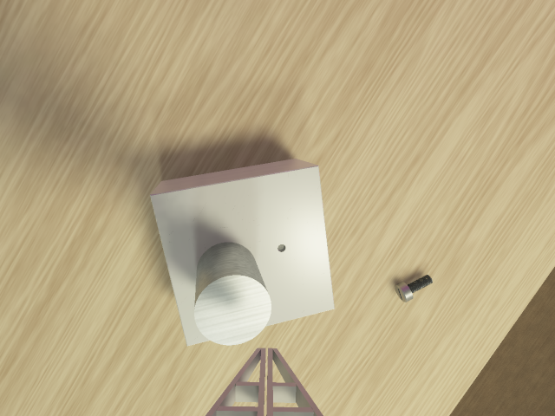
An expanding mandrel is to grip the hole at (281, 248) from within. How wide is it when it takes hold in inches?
0.2 inches
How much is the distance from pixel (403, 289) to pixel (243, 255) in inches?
6.0 inches
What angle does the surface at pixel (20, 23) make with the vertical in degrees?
90°
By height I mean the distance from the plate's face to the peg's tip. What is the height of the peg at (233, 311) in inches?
1.8 inches
